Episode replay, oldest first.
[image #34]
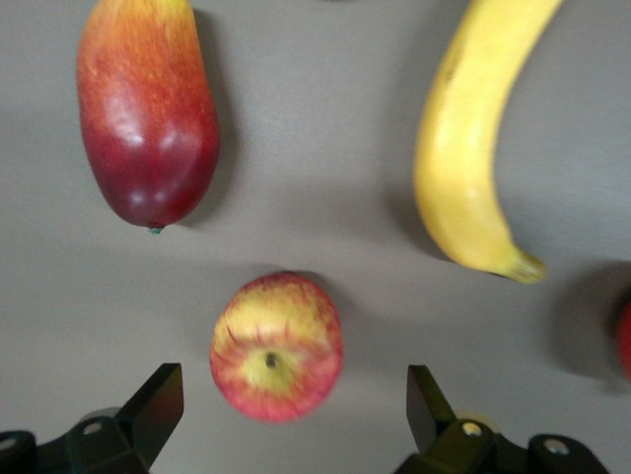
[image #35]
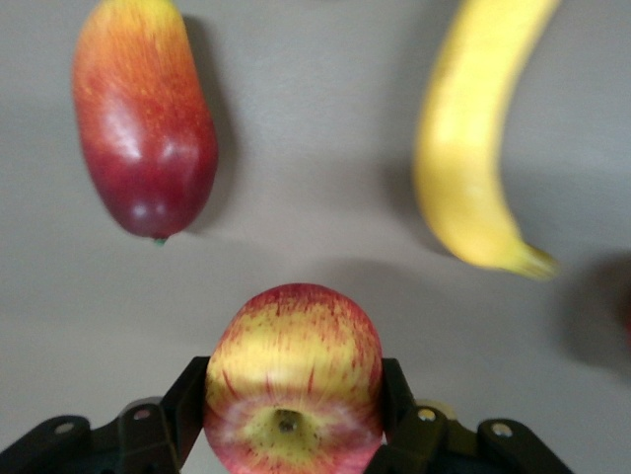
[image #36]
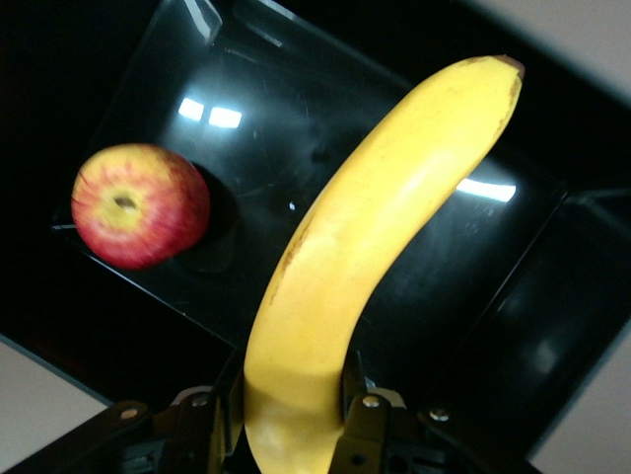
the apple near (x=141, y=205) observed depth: 8 inches
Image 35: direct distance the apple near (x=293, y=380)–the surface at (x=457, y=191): 5 inches
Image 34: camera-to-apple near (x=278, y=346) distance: 7 inches
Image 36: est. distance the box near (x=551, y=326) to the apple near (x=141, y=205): 9 inches
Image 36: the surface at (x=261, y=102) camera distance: 10 inches
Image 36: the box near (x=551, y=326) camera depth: 8 inches
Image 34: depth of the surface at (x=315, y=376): 7 inches
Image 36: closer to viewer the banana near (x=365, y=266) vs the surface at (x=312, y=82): The banana near (x=365, y=266)
